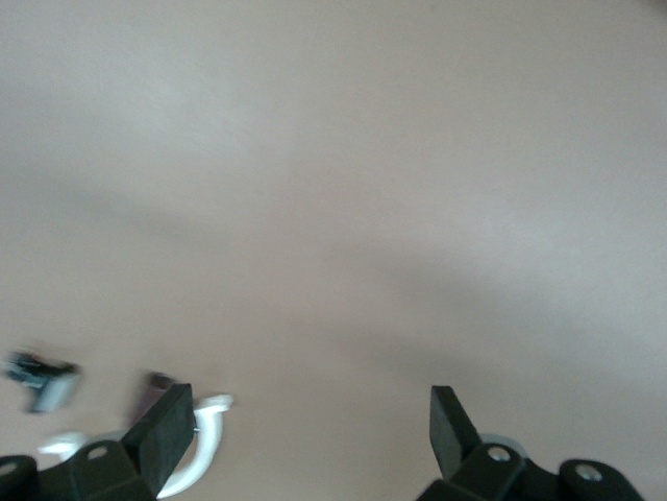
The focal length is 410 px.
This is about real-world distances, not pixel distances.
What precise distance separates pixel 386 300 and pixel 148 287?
10.00 inches

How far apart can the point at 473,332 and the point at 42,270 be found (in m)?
0.47

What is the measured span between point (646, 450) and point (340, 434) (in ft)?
1.23

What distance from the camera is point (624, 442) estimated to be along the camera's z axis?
0.48m

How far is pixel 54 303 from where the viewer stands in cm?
42.5

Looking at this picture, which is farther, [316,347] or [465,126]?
[316,347]

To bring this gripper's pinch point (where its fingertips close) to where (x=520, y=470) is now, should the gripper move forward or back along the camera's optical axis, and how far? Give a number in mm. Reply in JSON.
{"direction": "back", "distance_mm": 66}

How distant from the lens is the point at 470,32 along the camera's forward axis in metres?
0.40

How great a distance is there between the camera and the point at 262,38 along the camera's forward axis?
1.279 feet

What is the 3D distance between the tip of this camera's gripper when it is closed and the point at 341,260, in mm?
273

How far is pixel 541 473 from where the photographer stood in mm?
105

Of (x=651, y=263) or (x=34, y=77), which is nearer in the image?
(x=34, y=77)

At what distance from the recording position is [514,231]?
0.43 metres

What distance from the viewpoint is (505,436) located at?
18.72 inches

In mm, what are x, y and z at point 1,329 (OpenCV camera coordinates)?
(-357, 79, 426)

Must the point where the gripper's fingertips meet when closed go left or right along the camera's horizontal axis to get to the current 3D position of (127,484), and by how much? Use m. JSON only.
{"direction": "left", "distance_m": 0.034}

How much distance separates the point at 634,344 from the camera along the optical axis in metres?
0.46

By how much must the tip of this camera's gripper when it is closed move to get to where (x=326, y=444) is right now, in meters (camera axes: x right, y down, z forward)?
(-0.001, 0.157, 0.302)

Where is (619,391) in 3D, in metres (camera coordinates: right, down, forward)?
(0.334, 0.162, 0.473)

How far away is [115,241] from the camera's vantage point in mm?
417

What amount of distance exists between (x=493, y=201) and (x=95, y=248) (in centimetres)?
42.0

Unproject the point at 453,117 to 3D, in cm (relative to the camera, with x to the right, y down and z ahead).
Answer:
(11.9, -14.0, 41.1)

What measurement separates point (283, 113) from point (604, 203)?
1.162 ft

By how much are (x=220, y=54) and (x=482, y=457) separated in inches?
16.04
